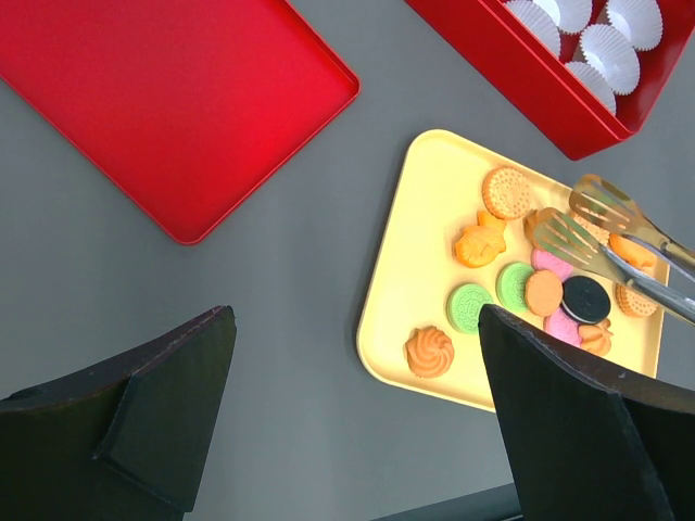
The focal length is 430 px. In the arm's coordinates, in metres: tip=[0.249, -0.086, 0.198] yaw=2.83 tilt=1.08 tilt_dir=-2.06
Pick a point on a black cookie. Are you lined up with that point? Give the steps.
Black cookie: pixel (584, 297)
Going straight down, the gripper lands at: (282, 327)
Gap right in the image: about 0.271 m
Gap up in the image: about 0.027 m
Image right, in the arm's axes = (cos(yaw), sin(yaw)) = (cos(2.83), sin(2.83)) = (-0.952, 0.307)
Image up, in the arm's axes = (-sin(yaw), cos(yaw)) = (-0.307, -0.952)
Move = gap right * image right + gap up * image up = 0.271 * (-0.952, 0.307) + 0.027 * (-0.307, -0.952) = (-0.266, 0.057) m
Target = tip + move = (0.249, -0.086) + (-0.266, 0.057) = (-0.017, -0.029) m
Distance to move = sqrt((-0.266)^2 + 0.057^2) = 0.272 m
Lined up (within 0.02 m)? 0.272 >= 0.02, so no
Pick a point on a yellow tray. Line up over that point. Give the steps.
Yellow tray: pixel (438, 200)
Going straight down, the gripper lands at: (282, 327)
Gap right in the image: about 0.131 m
Gap up in the image: about 0.111 m
Image right, in the arm's axes = (cos(yaw), sin(yaw)) = (cos(2.83), sin(2.83)) = (-0.952, 0.307)
Image up, in the arm's axes = (-sin(yaw), cos(yaw)) = (-0.307, -0.952)
Move = gap right * image right + gap up * image up = 0.131 * (-0.952, 0.307) + 0.111 * (-0.307, -0.952) = (-0.159, -0.065) m
Target = tip + move = (0.249, -0.086) + (-0.159, -0.065) = (0.090, -0.151) m
Distance to move = sqrt((-0.159)^2 + (-0.065)^2) = 0.172 m
Lined up before the move (within 0.02 m)? 0.172 >= 0.02, so no
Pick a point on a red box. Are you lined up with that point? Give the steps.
Red box: pixel (481, 27)
Going straight down, the gripper lands at: (282, 327)
Gap right in the image: about 0.152 m
Gap up in the image: about 0.252 m
Image right, in the arm's axes = (cos(yaw), sin(yaw)) = (cos(2.83), sin(2.83)) = (-0.952, 0.307)
Image up, in the arm's axes = (-sin(yaw), cos(yaw)) = (-0.307, -0.952)
Move = gap right * image right + gap up * image up = 0.152 * (-0.952, 0.307) + 0.252 * (-0.307, -0.952) = (-0.222, -0.193) m
Target = tip + move = (0.249, -0.086) + (-0.222, -0.193) = (0.027, -0.279) m
Distance to move = sqrt((-0.222)^2 + (-0.193)^2) = 0.294 m
Lined up (within 0.02 m)? 0.294 >= 0.02, so no
